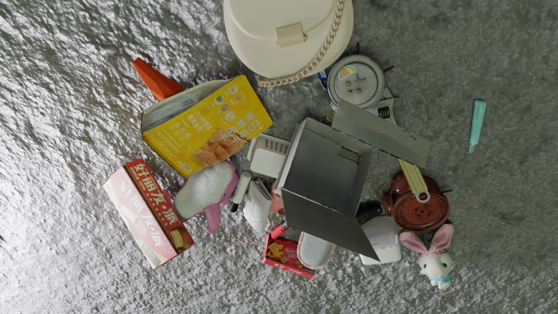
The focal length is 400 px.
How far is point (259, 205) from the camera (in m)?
0.926
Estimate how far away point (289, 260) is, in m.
1.012
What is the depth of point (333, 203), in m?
0.646
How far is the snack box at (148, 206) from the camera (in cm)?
92.5
